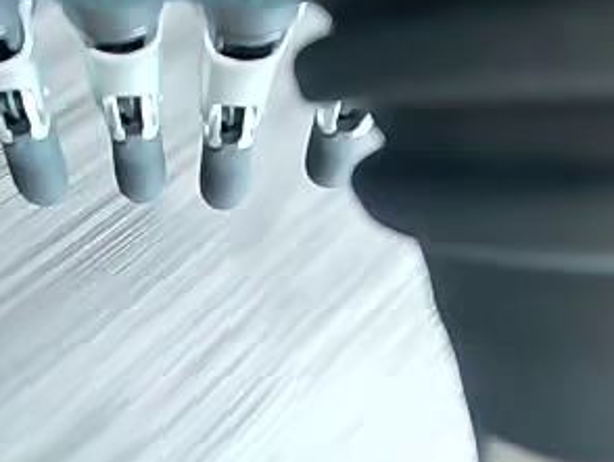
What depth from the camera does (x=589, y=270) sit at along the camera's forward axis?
0.07 meters

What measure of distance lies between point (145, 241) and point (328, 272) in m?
0.27

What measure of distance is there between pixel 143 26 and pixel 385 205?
82 millimetres

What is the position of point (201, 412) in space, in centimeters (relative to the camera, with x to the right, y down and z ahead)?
(-12.4, 21.6, 72.7)

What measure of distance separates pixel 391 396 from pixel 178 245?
0.40 metres

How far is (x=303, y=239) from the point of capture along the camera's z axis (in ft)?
2.73

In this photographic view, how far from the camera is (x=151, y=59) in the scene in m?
0.15

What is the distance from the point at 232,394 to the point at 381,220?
714mm

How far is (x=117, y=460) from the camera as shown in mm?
661

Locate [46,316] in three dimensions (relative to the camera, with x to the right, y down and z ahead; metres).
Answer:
(-0.272, 0.089, 0.624)

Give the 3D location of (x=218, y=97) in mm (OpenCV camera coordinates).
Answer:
(-22, -33, 158)

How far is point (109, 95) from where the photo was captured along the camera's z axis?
153 millimetres

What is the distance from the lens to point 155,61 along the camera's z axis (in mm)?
149

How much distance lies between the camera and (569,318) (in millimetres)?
73

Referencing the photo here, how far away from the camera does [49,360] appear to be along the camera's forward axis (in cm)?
62.2

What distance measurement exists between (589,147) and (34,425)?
0.66 metres

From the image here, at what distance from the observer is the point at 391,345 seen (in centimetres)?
92.3

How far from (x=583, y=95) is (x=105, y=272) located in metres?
0.65
